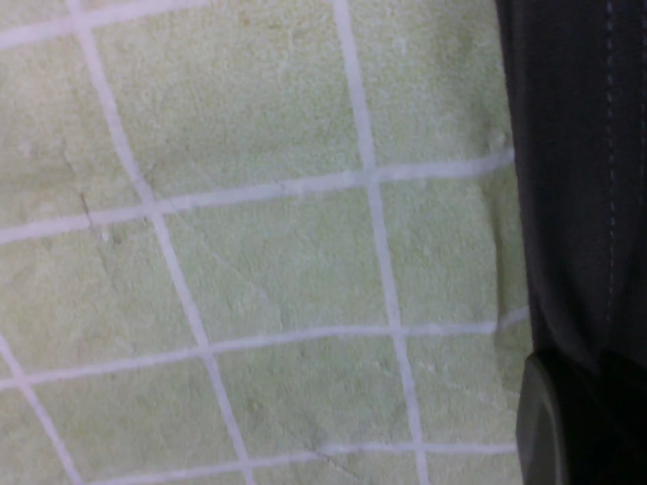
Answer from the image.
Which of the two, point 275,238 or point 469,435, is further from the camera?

point 469,435

